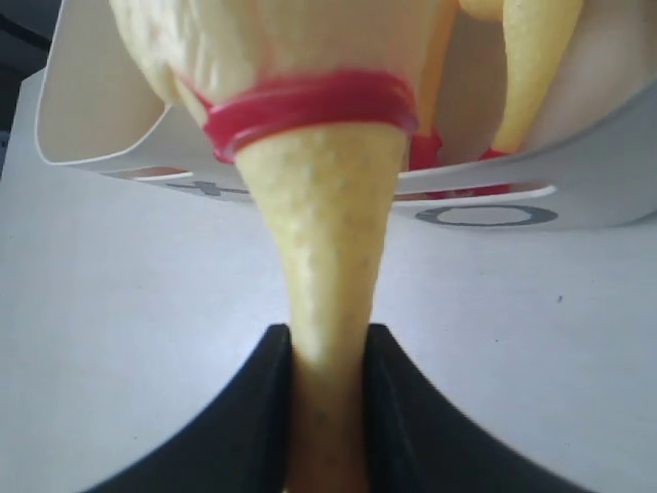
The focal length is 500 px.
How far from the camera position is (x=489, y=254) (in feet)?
0.930

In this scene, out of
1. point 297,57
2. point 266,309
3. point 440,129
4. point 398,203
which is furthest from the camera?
point 266,309

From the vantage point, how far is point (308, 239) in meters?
0.101

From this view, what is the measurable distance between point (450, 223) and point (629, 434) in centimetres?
12.3

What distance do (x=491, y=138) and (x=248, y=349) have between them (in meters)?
0.231

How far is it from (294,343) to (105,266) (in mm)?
493

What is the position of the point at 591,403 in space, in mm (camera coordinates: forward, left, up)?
(239, -124, -83)

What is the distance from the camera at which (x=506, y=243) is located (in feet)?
0.914

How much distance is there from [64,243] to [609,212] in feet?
1.930

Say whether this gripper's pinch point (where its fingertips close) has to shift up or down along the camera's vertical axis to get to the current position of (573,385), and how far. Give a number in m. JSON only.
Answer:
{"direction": "down", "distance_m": 0.045}

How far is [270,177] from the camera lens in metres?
0.102

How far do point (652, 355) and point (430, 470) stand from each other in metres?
0.213

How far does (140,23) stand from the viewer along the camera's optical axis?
9.8 cm

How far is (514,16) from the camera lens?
0.219 m

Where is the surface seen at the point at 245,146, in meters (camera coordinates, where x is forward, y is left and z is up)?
(0.103, 0.016, 0.016)

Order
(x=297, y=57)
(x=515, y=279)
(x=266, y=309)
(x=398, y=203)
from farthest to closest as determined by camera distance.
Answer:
(x=266, y=309), (x=515, y=279), (x=398, y=203), (x=297, y=57)

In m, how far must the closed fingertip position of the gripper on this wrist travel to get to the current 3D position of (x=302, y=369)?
0.020

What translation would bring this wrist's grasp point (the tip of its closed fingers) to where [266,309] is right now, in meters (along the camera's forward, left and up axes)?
(0.262, 0.045, -0.032)

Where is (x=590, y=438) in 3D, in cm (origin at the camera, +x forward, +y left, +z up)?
(23.6, -12.2, -9.8)

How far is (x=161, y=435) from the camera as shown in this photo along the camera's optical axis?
428mm

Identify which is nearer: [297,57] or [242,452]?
[242,452]

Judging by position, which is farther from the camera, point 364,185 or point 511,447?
point 511,447

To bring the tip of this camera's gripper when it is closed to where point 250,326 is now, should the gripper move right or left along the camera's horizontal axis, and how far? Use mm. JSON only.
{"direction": "left", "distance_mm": 57}

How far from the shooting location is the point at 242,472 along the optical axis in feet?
0.207

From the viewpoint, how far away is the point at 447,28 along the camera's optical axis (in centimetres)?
26.0

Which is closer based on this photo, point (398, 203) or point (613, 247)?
point (398, 203)
